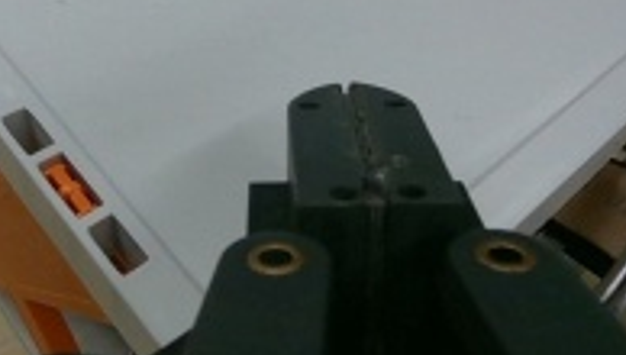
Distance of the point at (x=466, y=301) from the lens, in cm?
Somewhere near 6.6cm.
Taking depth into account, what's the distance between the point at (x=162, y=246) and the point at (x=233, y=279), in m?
About 0.036m, straight-line.
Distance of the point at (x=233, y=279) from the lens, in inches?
About 2.6in.
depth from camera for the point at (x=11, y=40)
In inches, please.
Roughly 5.0in from the viewpoint.
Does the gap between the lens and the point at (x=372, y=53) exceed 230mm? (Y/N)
N
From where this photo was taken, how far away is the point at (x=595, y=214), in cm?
The depth is 24.5cm.
